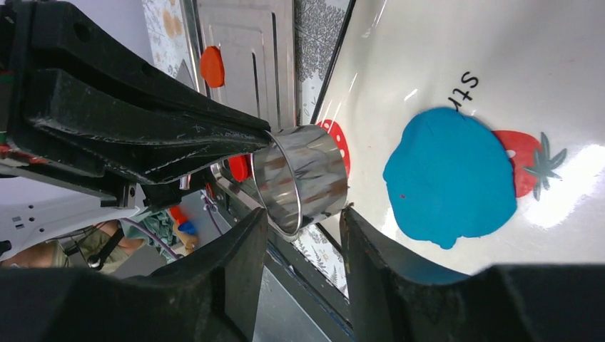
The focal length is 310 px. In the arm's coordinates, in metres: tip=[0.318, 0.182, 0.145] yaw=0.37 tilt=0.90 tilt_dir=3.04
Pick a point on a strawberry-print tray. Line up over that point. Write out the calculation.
Strawberry-print tray: at (499, 60)
Going straight down, the gripper lands at: (443, 138)
Offset right in the picture ≈ 0.023 m
Offset up in the picture ≈ 0.057 m
Picture right, in the arm's axes = (cos(yaw), sin(yaw)) = (cos(0.37), sin(0.37)) = (0.932, 0.362)
Picture up, in the arm's axes = (-sin(yaw), cos(yaw)) = (-0.362, 0.932)
Move = offset right × picture right + offset up × picture up = 0.023 × (0.932, 0.362) + 0.057 × (-0.362, 0.932) = (0.001, 0.061) m
New position = tip + move = (0.318, 0.182) + (0.001, 0.061) = (0.319, 0.243) m
Distance to move = √(0.001² + 0.061²) = 0.061 m
Lined up before moving (within 0.02 m)? 0.061 ≥ 0.02, so no
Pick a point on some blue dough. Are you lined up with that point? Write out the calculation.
Blue dough: at (448, 169)
Going straight down, the gripper lands at: (443, 138)
Offset right in the picture ≈ 0.009 m
Offset up in the picture ≈ -0.022 m
Picture right, in the arm's axes = (cos(yaw), sin(yaw)) = (cos(0.37), sin(0.37)) = (0.932, 0.362)
Picture up, in the arm's axes = (-sin(yaw), cos(yaw)) = (-0.362, 0.932)
Move = offset right × picture right + offset up × picture up = 0.009 × (0.932, 0.362) + (-0.022) × (-0.362, 0.932) = (0.016, -0.017) m
New position = tip + move = (0.318, 0.182) + (0.016, -0.017) = (0.334, 0.165) m
Distance to move = √(0.016² + (-0.017)²) = 0.023 m
Lined up (within 0.02 m)? 0.023 ≥ 0.02, so no
